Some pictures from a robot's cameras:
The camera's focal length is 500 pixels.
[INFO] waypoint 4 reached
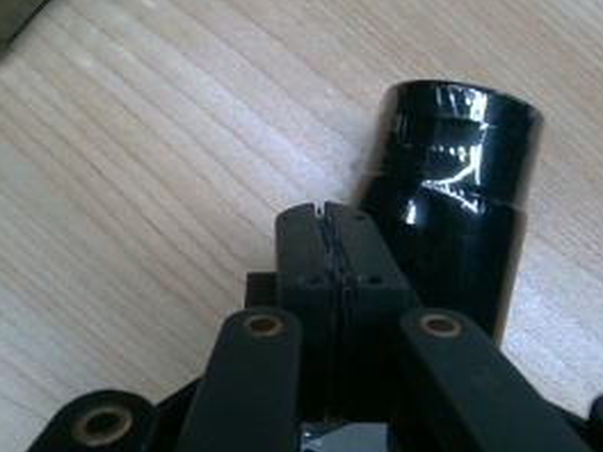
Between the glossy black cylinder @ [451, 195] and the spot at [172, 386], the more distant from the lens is the spot at [172, 386].
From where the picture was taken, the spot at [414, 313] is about 8 cm away.
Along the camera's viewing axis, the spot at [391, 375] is 8 cm out.
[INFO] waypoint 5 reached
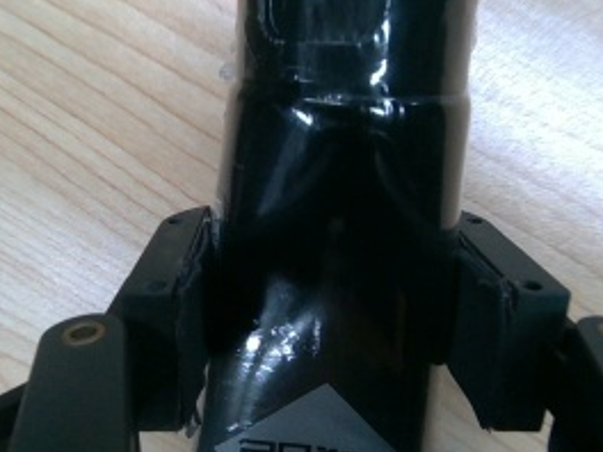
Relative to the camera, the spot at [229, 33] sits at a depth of 12 cm.
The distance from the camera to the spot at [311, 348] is 8 cm.
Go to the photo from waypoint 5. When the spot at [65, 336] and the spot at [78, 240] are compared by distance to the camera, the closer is the spot at [65, 336].
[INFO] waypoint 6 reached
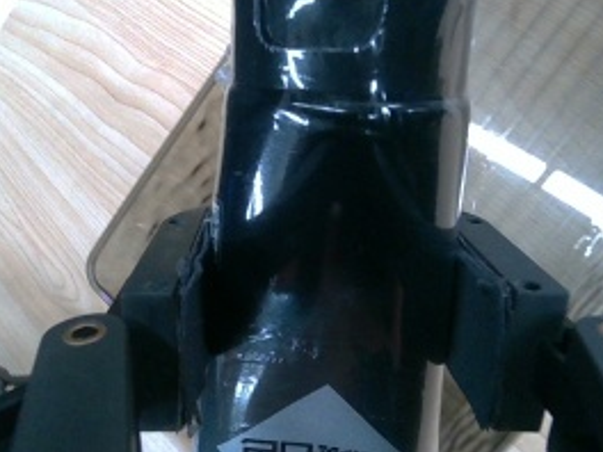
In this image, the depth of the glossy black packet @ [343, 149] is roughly 7 cm.
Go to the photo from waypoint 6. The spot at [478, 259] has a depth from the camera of 8 cm.
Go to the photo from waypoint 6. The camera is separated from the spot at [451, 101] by 8 cm.
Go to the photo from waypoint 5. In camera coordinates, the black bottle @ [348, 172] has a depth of 7 cm.
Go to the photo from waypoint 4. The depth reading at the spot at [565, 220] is 14 cm.
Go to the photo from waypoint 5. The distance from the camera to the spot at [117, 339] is 7 cm.
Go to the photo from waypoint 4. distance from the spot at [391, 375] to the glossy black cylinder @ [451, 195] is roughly 4 cm
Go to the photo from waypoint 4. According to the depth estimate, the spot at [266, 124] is 14 cm from the camera.
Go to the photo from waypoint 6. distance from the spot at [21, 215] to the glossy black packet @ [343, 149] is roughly 31 cm
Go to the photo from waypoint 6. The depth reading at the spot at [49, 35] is 32 cm.
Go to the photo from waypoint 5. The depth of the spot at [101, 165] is 13 cm.
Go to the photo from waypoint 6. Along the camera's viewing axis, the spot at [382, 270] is 8 cm out.
